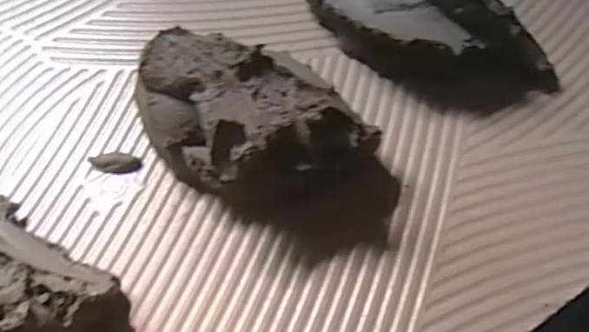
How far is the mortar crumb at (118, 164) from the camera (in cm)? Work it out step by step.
Edge pixels: (88, 161), (141, 161)
True span: about 3.5 cm
Span in the image = 141 - 88 = 53 px
Focal length: about 600 px
Depth = focal length * true span / span in the image = 600 * 3.5 / 53 = 39.6 cm
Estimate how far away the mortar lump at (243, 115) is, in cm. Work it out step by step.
Edge pixels: (136, 77), (376, 149)
True span: about 15.3 cm
Span in the image = sqrt((376 - 136)^2 + (149 - 77)^2) = 251 px
Depth = focal length * true span / span in the image = 600 * 15.3 / 251 = 36.6 cm
